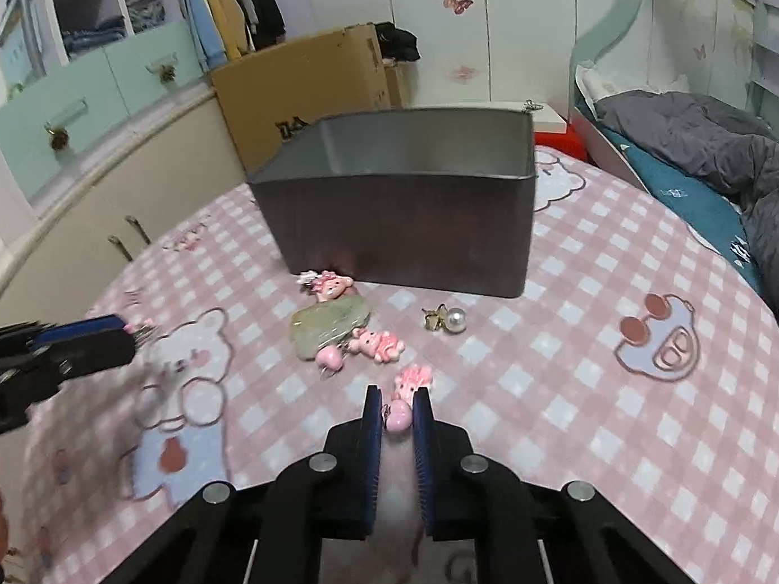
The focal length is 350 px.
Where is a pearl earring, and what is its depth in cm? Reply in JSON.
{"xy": [449, 319], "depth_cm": 15.8}
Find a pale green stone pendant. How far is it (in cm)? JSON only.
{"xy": [329, 325], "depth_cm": 16.9}
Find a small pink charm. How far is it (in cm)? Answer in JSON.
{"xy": [399, 415], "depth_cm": 13.3}
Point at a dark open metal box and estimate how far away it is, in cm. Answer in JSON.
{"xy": [407, 198], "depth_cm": 14.2}
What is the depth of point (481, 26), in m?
1.047
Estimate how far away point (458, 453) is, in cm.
8.6
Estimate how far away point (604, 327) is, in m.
0.147
